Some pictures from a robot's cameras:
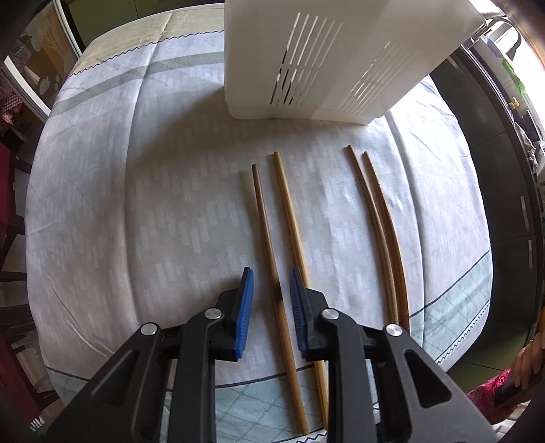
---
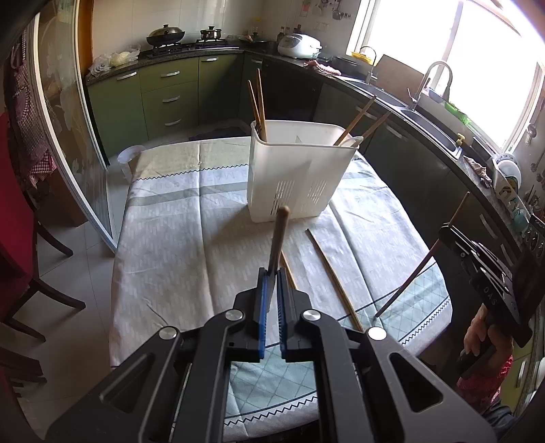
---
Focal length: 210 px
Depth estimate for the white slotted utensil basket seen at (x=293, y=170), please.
26.9 centimetres.
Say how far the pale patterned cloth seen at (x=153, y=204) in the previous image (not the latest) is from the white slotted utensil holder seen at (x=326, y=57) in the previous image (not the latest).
14.3 centimetres.
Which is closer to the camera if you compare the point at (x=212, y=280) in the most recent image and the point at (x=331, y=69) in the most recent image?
The point at (x=212, y=280) in the most recent image.
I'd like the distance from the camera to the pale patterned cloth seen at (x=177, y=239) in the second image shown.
31.2 centimetres.
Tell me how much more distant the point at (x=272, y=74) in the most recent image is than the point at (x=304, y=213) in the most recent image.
85.6 centimetres.
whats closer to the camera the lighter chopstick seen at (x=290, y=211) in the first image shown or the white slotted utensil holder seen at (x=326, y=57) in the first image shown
The white slotted utensil holder.
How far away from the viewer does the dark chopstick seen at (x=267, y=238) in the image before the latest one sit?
13.5 centimetres.
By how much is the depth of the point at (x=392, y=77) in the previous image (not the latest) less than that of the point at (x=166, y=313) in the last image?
14.3 centimetres.
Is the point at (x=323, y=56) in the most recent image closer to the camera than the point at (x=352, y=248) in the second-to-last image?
No.
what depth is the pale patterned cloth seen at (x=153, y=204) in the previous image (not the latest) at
12.7 centimetres.
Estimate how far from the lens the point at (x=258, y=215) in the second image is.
33.7 centimetres.
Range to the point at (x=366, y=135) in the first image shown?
16.7 centimetres.
